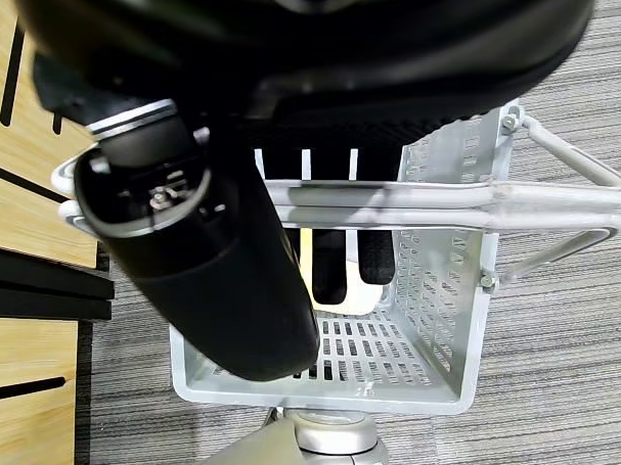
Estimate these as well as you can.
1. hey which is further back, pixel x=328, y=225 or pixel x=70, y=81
Farther: pixel x=328, y=225
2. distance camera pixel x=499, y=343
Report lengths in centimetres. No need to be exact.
58 cm, roughly.
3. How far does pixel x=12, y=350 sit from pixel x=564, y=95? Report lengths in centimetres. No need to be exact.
115 cm or so.
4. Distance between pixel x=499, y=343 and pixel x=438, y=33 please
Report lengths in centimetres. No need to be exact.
They're about 68 cm apart.
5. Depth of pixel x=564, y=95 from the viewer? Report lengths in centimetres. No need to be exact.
Roughly 71 cm.
